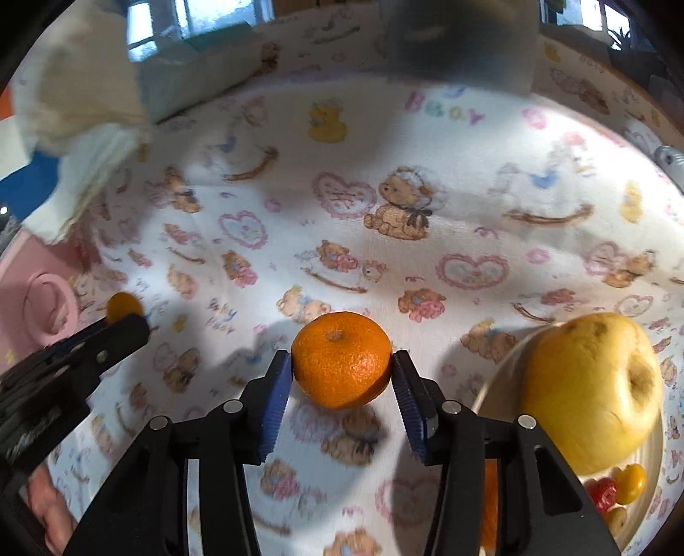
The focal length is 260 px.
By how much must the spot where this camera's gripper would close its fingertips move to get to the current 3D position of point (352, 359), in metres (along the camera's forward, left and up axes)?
(-0.021, -0.003, 0.007)

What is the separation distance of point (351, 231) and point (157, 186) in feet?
0.435

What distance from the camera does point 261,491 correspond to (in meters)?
0.111

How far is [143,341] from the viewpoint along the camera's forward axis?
4.42 inches

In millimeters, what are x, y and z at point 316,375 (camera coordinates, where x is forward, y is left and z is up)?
(109, 11, -38)

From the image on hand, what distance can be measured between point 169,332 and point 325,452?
162 millimetres

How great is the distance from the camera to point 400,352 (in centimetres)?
11.6

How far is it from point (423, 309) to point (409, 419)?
3.51 inches

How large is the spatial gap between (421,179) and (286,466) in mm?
157

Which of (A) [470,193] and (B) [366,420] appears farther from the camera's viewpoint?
(B) [366,420]

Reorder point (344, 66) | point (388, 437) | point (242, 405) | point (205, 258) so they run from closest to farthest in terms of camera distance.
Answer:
point (242, 405), point (344, 66), point (388, 437), point (205, 258)

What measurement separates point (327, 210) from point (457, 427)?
10.2 cm

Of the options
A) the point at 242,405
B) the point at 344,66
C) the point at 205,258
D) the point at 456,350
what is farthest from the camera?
the point at 205,258

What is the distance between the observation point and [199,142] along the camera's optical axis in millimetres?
103

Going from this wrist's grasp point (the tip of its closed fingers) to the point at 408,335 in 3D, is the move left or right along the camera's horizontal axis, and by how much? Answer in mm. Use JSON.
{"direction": "right", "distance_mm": 42}

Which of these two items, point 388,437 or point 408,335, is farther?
point 408,335

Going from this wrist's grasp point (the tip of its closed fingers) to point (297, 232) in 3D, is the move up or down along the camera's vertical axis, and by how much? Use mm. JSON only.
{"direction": "up", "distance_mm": 67}

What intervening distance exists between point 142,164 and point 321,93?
129mm

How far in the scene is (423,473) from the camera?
11.2cm

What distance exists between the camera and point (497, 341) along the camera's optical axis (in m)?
0.152

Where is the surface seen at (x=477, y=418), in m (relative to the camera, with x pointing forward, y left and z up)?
(0.068, -0.043, -0.041)

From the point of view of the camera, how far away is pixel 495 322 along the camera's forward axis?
0.493ft

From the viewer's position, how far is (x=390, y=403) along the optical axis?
0.465ft

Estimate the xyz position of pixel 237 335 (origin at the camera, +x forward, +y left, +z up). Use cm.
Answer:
(18.2, 7.8, -3.5)

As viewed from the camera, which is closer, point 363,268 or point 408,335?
point 363,268

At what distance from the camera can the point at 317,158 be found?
96 millimetres

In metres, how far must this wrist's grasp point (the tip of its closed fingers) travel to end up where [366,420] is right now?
0.042
